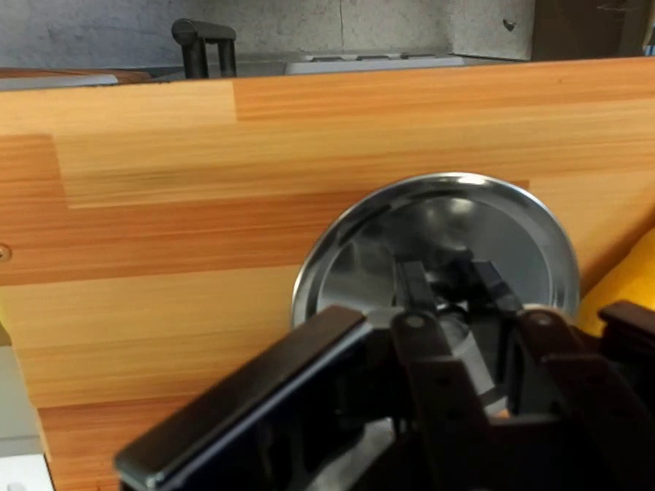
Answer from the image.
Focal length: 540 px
Q1. Estimate how far the surface at (265,123) lies from the surface at (107,154) in the physical scene. I need it in metres.
A1. 0.063

Q2. Estimate how far the surface at (407,90) lies from the surface at (148,200) in the physical scene. I need it in metres.
A2. 0.112

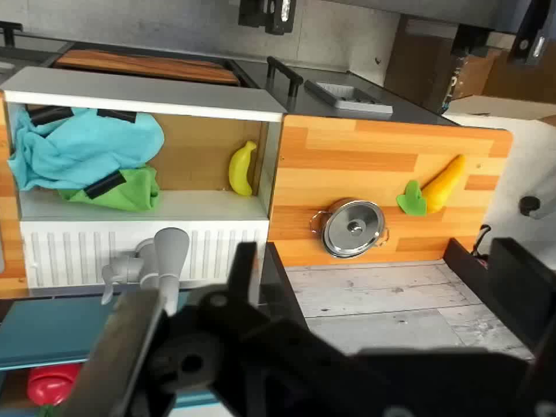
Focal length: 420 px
Q3. Estimate how far the surface at (403,91) lies from the surface at (21,256) in the physical scene. I need it in metres.
A3. 0.928

Q4. Estimate how far the surface at (507,101) lies from the surface at (169,343) in the physical scene. I need it in metres.
A4. 1.042

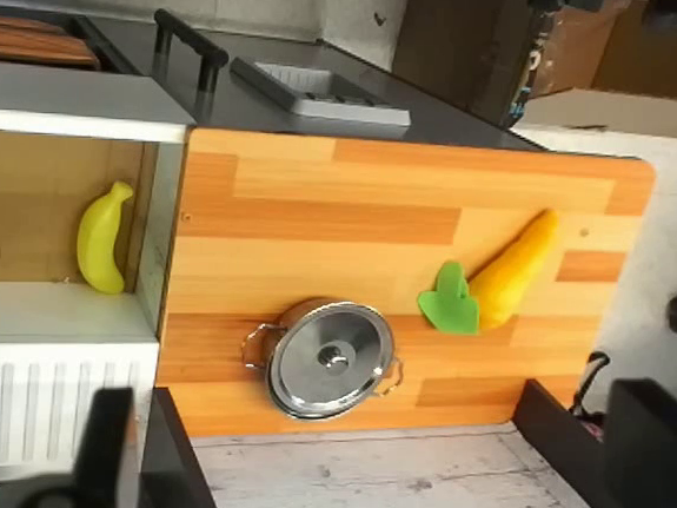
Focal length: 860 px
Q5. Estimate how far the surface at (529,74) lies from the surface at (39,153) in the physical scene. I need it in metres.
A5. 0.565

Q6. Estimate how far the surface at (446,494) lies from the surface at (112,494) in the physical scene. I need it in metres.
A6. 0.647

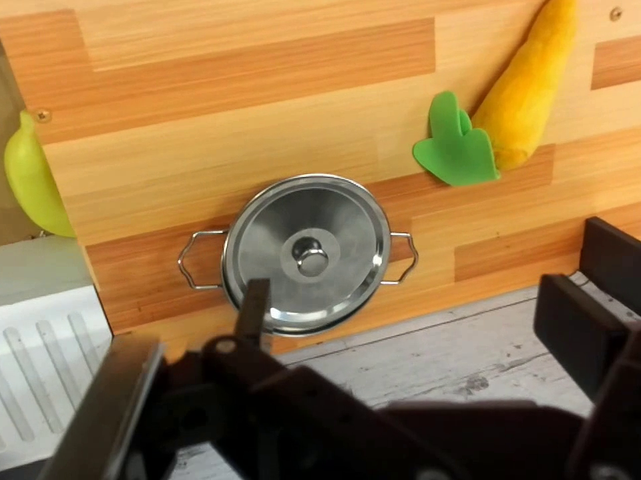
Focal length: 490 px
Q7. Estimate how far the surface at (617,327) lies from the surface at (481,106) in the physical scene. I need it in metres.
A7. 0.200

Q8. Estimate how far the surface at (461,349) lies from the surface at (78,213) in the physical scene. I need it in metres.
A8. 0.265

